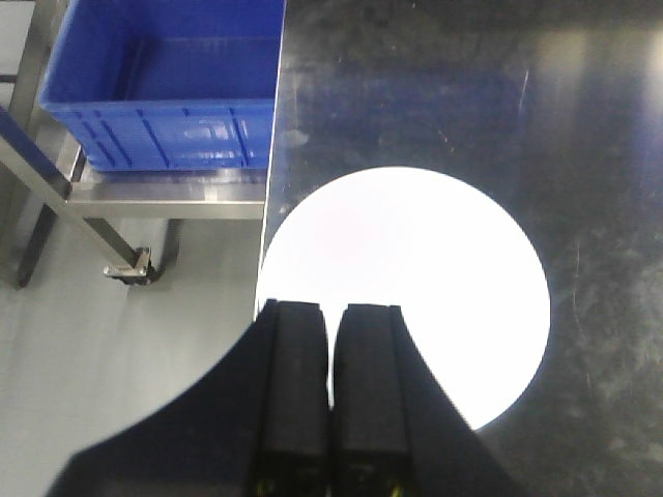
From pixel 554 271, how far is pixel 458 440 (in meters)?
0.310

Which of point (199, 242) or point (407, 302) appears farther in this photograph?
point (199, 242)

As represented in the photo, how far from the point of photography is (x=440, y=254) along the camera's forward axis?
33.3cm

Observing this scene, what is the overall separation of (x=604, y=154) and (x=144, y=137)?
2.196ft

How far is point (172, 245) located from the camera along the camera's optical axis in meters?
1.315

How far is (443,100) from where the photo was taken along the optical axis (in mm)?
429

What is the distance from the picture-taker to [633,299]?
338mm

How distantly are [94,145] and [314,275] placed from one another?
667 mm

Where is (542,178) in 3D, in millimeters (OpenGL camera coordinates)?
(167, 34, -387)

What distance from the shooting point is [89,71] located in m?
0.915

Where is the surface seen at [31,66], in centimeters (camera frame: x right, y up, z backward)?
(-70.6, 38.7, -127.3)

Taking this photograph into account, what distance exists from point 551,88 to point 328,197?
0.224m

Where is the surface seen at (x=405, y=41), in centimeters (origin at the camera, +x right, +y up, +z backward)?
(7.8, 16.4, -46.5)

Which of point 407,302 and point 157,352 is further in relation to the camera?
point 157,352

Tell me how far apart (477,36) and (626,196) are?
0.189 meters

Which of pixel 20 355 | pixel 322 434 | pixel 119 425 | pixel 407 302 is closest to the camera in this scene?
pixel 322 434

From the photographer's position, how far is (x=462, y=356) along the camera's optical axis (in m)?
0.282

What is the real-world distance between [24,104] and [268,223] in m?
1.144

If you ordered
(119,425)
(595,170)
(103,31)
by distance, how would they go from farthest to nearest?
1. (119,425)
2. (103,31)
3. (595,170)

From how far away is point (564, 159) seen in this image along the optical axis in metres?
0.394

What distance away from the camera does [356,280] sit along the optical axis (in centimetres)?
31.1

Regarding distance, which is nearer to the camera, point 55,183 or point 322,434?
point 322,434

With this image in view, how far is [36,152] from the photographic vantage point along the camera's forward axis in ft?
2.620
